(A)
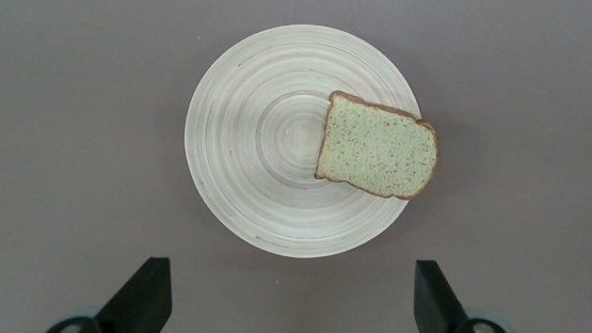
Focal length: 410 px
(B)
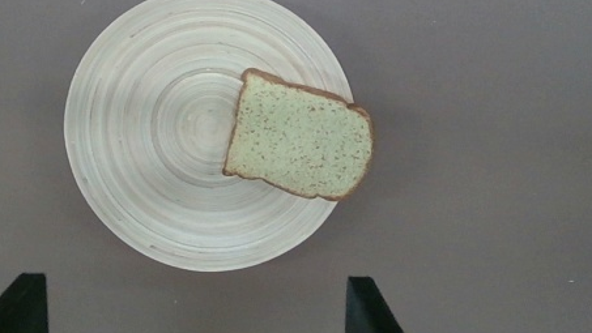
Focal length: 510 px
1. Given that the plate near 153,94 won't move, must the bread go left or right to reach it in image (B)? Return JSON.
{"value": "left"}
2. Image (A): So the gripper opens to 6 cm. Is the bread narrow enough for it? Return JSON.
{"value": false}
